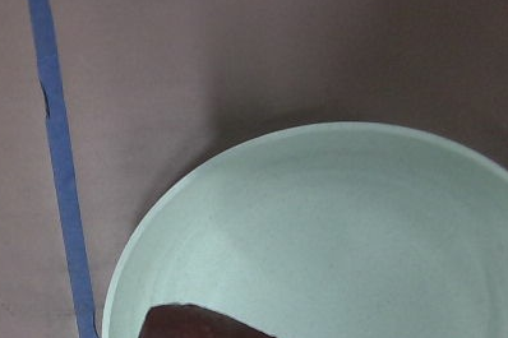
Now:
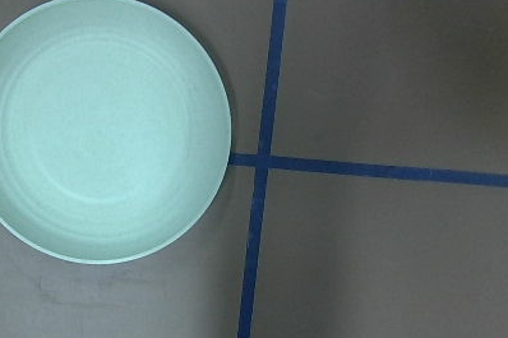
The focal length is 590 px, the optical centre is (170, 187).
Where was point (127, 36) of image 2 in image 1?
[364, 175]
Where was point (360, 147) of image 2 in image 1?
out of view
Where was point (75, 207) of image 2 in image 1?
out of view
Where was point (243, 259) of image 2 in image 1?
out of view
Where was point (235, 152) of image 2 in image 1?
out of view
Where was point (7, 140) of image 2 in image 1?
out of view
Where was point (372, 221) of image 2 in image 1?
out of view
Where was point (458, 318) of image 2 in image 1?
out of view
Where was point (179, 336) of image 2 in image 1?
out of view
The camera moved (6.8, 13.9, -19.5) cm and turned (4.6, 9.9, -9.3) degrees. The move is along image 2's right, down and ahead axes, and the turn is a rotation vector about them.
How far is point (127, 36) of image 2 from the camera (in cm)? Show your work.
Match in image 1: (364, 175)
Lens distortion: small
With the camera's turn undone = (364, 175) rotated by (-4.6, -9.9, 9.3) degrees = (253, 244)
Parallax in y = 244 - 36 = 208 px
Pixels from centre = 244 - 187 = 57 px
Depth = (focal length · move down - pixels from centre · move ahead) / parallax = (590 · 13.9 - 57 · (-19.5)) / 208 = (8201 - (-1111.5)) / 208 = 9312.5 / 208 = 44.8 cm
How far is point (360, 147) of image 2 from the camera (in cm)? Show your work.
Match in image 1: out of view, so can't triangulate
Depth ≈ 46.1 cm
